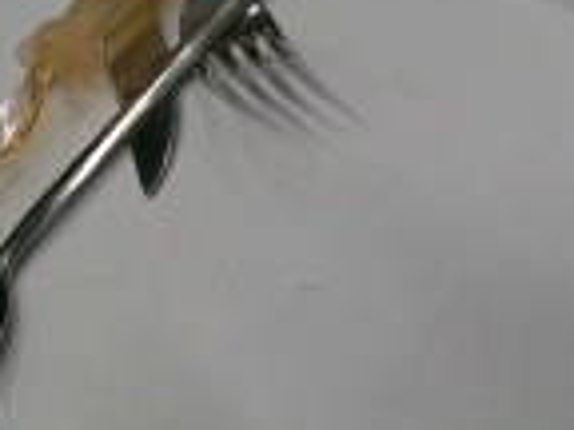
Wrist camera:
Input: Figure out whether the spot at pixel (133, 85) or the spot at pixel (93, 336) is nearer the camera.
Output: spot at pixel (93, 336)
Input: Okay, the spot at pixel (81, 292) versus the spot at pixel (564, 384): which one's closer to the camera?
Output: spot at pixel (564, 384)
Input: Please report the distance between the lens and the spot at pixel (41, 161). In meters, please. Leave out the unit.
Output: 0.204
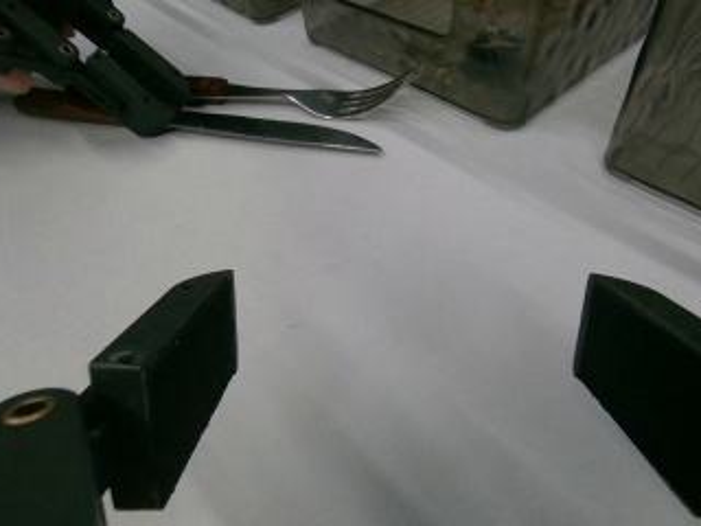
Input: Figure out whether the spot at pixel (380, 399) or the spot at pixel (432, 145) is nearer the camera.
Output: spot at pixel (380, 399)
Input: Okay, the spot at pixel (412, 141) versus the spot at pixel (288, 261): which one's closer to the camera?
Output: spot at pixel (288, 261)
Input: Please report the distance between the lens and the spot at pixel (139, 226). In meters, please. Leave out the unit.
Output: 0.196
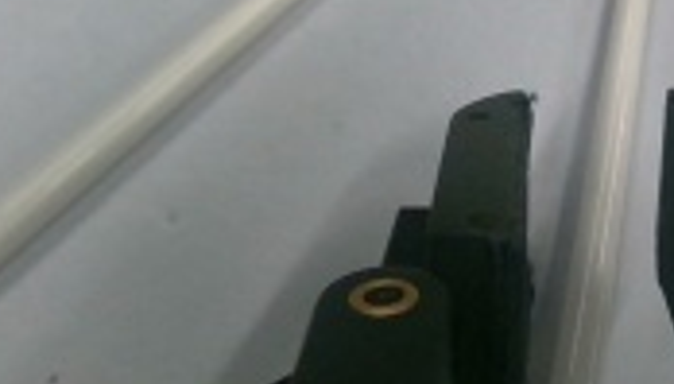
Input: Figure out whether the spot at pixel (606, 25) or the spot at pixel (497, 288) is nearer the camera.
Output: spot at pixel (497, 288)
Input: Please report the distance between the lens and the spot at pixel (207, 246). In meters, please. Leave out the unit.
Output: 0.124
